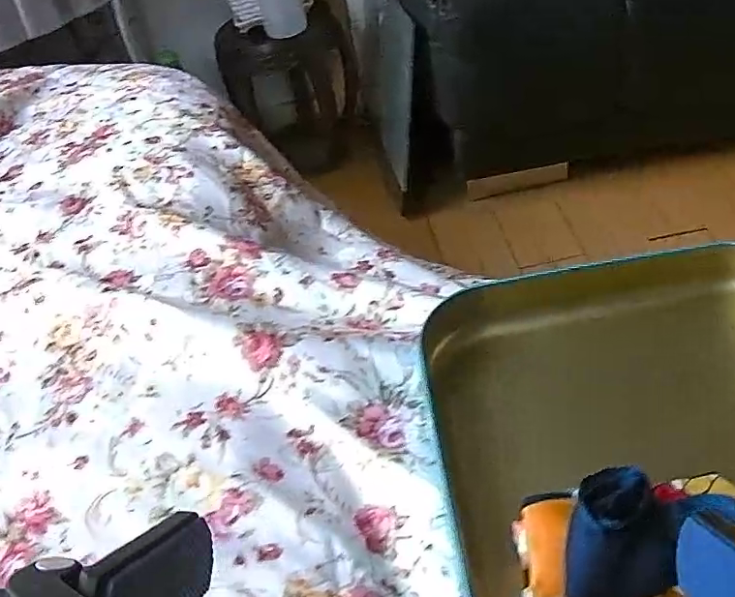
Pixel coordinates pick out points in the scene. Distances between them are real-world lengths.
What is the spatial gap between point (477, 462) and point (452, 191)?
2.431 feet

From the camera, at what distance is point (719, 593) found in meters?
0.101

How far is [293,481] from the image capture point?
1.014 ft

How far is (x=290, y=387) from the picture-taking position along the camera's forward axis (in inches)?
13.37

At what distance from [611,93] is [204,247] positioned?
656mm

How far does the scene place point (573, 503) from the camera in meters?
0.250

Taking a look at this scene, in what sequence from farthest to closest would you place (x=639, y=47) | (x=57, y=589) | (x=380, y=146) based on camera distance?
(x=380, y=146), (x=639, y=47), (x=57, y=589)

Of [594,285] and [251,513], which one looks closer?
[251,513]

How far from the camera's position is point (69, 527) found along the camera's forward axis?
11.87 inches

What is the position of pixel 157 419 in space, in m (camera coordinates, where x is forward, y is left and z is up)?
(0.337, 0.102, -0.057)

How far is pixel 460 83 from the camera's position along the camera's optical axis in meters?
0.849

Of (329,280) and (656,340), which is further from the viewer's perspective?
(329,280)

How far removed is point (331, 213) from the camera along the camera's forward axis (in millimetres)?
508

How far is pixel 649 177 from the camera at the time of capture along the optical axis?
98.9 cm

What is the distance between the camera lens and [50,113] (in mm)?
619

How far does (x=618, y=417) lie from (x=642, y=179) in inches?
30.19

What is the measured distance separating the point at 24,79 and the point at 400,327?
0.538 meters

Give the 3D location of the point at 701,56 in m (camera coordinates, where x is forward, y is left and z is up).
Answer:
(0.843, -0.430, 0.327)

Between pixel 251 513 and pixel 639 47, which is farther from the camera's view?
pixel 639 47

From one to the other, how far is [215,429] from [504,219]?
0.718 meters

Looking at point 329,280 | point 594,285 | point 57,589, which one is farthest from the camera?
point 329,280

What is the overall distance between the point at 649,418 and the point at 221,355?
0.679 feet

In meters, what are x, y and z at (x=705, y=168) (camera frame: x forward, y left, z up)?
(0.984, -0.498, 0.201)
